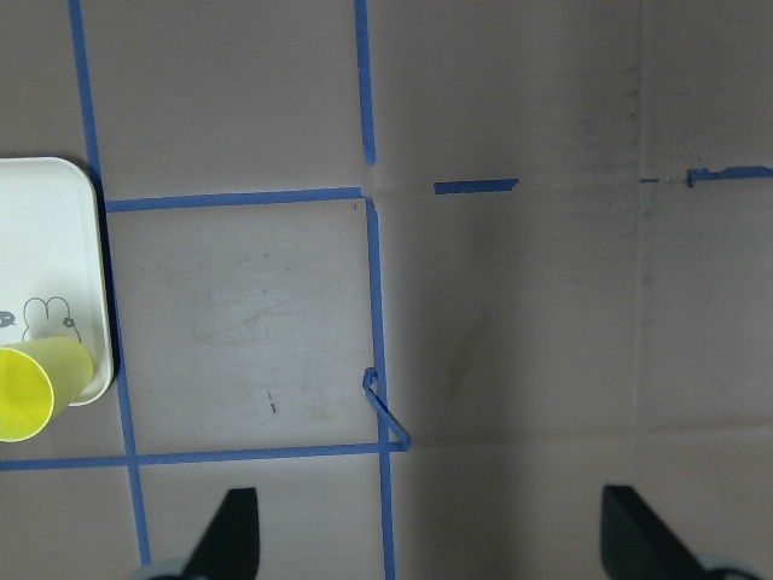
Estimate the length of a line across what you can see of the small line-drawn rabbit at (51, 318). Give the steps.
True span ≈ 4.4 cm
Edge pixels: (25, 317), (73, 319)
Apparent span = √((73 - 25)² + (319 - 317)²) = 48 px
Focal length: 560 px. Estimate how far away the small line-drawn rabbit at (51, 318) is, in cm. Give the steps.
Depth = focal length × true span / apparent span = 560 × 4.4 / 48 = 51.3 cm
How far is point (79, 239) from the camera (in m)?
0.49
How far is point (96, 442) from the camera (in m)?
0.53
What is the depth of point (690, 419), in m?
0.53
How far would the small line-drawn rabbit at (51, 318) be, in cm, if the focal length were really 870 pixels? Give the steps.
Depth = focal length × true span / apparent span = 870 × 4.4 / 48 = 79.8 cm
